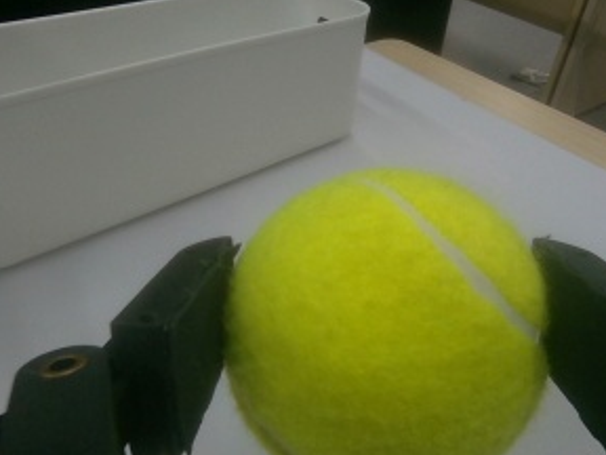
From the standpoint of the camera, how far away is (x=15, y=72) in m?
0.286

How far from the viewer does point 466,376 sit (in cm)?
6.1

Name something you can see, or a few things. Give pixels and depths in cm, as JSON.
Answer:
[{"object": "bin", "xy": [106, 131], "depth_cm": 24.5}, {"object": "ball", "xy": [386, 325], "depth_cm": 6.2}]

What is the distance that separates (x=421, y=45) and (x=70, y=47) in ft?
4.307

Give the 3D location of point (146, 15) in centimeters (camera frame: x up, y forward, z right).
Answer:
(13.9, 31.2, -10.2)

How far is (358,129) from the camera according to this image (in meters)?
0.370

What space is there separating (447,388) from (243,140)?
0.845 feet

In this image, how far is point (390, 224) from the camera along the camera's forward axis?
0.067m

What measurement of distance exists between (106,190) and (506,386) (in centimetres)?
24.8

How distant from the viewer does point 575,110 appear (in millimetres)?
1687

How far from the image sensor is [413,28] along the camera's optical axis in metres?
1.370

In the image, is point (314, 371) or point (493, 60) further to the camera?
point (493, 60)

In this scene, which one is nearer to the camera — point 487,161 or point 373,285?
point 373,285

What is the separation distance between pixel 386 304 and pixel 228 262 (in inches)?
1.16

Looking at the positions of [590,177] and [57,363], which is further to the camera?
[590,177]

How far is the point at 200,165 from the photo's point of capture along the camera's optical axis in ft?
0.958

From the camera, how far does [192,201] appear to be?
30.4cm

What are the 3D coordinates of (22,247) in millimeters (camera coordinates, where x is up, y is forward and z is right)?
(-11, 255, -149)
